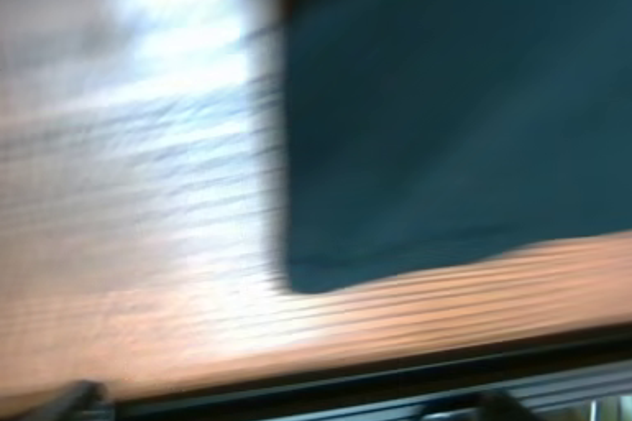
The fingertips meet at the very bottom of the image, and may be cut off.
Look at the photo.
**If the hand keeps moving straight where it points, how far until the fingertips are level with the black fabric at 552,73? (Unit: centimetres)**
5.0cm

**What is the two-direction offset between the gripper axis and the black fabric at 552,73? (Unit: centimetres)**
5.8cm right, 5.0cm up

